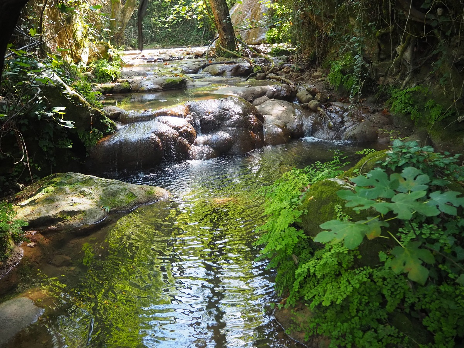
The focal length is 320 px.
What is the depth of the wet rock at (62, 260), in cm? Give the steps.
Edge pixels: (50, 261), (71, 260)
Real size ~ 25.7 cm
Size in the image = sqrt((71 - 50)**2 + (261 - 260)**2) = 21 px
Depth = focal length * real size / size in the image = 320 * 25.7 / 21 = 391.6 cm
